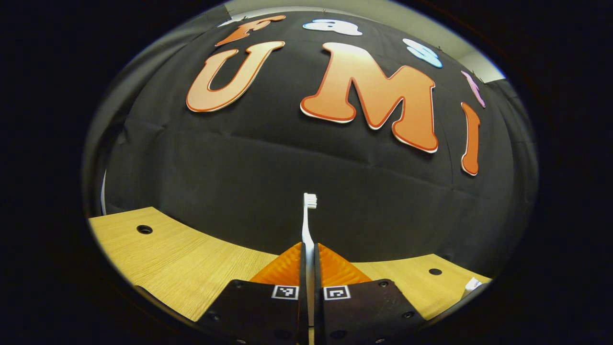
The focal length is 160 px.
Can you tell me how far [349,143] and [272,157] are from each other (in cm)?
17.2

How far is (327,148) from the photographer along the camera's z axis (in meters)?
0.320

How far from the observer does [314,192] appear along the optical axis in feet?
1.079

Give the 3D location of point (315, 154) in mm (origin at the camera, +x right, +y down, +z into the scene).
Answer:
(21, -50, 323)

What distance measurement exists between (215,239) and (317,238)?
0.982ft

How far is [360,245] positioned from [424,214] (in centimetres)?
21.8

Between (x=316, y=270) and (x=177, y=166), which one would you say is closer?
(x=316, y=270)

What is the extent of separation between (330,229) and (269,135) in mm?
282

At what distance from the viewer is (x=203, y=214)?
0.344 metres

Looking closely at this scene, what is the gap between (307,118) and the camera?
0.316 meters

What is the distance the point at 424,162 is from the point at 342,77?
326 millimetres

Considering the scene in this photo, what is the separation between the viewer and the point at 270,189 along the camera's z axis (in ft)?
1.087

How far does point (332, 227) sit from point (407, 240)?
25.4 cm

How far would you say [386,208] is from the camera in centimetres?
32.9

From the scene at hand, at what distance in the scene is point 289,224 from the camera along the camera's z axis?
33.7 cm

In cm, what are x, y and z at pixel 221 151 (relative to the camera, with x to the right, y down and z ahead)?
(-20.7, -6.5, 33.0)

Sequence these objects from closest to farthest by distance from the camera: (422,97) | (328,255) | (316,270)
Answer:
(316,270)
(328,255)
(422,97)

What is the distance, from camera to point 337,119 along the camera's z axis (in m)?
0.309

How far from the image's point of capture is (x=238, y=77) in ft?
1.024

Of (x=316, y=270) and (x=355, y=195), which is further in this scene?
(x=355, y=195)

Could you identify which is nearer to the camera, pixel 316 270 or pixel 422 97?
pixel 316 270

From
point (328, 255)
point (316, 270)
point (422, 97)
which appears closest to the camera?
point (316, 270)

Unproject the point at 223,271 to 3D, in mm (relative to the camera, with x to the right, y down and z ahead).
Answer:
(-186, 246, 243)
